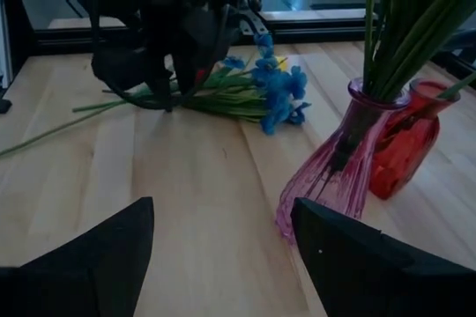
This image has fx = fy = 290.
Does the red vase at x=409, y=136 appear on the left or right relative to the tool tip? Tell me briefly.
To center on the red vase at x=409, y=136, the arm must translate right.
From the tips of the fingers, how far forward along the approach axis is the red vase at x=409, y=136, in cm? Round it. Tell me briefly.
To be level with the red vase at x=409, y=136, the gripper must still advance 15 cm.
